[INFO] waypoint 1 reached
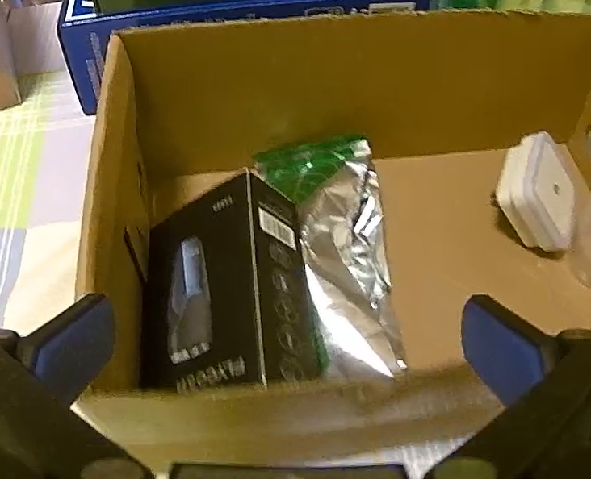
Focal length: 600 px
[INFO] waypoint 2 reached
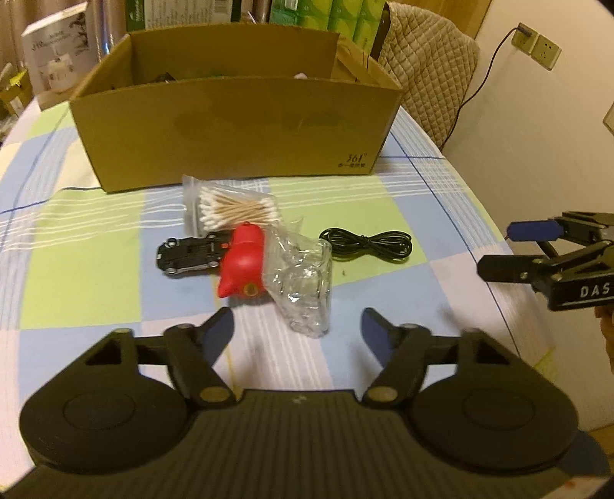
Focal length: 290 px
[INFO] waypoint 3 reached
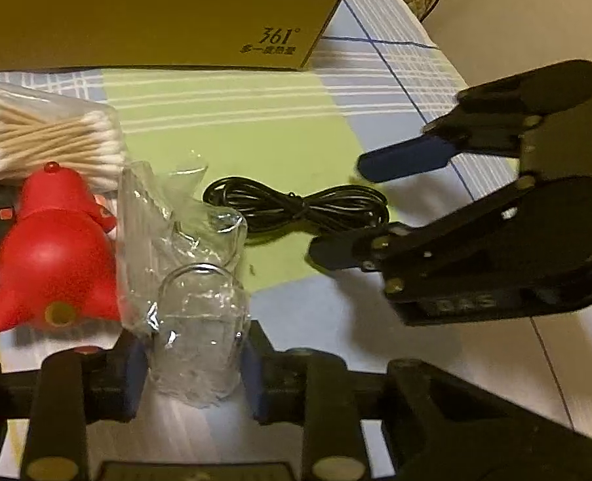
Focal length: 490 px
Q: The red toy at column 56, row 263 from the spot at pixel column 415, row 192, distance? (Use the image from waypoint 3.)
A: 22.5cm
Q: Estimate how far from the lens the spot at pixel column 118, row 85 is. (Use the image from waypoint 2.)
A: 27.2cm
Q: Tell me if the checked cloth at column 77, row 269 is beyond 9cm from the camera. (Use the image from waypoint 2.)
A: yes
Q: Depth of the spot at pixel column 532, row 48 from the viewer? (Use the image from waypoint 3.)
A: 78.2cm
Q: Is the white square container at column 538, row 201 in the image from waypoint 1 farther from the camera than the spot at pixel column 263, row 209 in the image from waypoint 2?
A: yes
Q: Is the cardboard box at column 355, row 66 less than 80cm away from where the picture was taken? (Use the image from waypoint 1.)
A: yes
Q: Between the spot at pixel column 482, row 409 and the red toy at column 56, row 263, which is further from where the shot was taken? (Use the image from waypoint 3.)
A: the red toy at column 56, row 263
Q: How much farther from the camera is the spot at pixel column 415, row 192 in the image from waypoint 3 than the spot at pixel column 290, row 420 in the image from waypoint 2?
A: 25.3cm
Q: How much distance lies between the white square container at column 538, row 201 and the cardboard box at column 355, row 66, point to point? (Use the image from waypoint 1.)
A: 14.3cm
